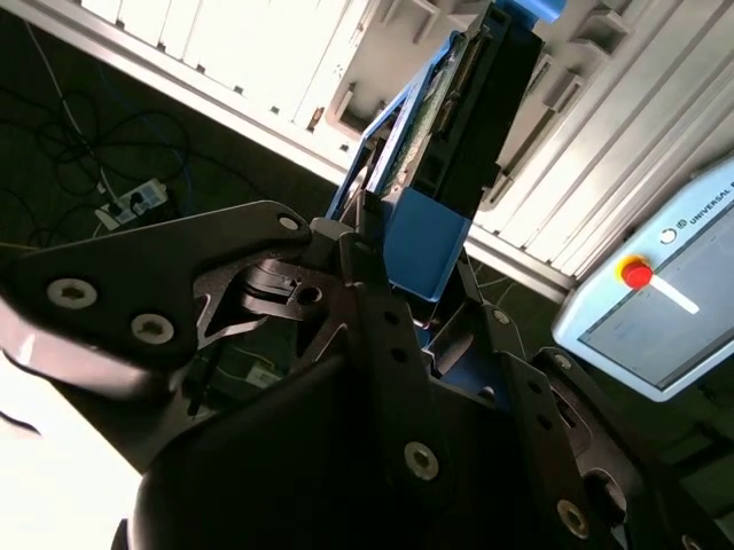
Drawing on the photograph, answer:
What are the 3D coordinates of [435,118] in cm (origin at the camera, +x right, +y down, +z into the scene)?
(2.1, -4.8, 13.9)

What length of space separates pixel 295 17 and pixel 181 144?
1.023 meters

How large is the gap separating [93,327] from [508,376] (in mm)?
79

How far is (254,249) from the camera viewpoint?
9.7 centimetres

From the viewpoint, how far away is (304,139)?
0.477 meters

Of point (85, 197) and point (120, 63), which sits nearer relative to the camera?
point (120, 63)

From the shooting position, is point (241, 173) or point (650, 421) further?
point (650, 421)

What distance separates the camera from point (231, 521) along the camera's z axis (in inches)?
2.12

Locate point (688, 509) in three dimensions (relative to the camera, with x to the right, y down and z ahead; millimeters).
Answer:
(63, 46, 88)

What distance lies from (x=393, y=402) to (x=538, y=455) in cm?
2.8

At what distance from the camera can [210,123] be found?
1.288m

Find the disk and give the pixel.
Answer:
(430, 103)

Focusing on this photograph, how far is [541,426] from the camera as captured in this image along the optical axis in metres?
0.087

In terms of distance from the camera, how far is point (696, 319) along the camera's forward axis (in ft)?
1.769

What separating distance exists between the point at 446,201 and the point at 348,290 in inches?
1.99

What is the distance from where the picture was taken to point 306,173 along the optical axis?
53.67 inches

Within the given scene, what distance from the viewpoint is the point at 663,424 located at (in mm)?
1820

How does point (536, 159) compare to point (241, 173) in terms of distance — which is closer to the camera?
point (536, 159)
